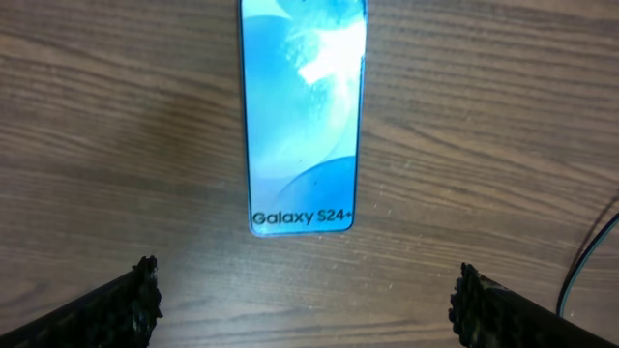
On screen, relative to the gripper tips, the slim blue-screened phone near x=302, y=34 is higher.
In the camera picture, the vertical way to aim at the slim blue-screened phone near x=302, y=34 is up.
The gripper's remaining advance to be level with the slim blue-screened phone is 5.2 inches.
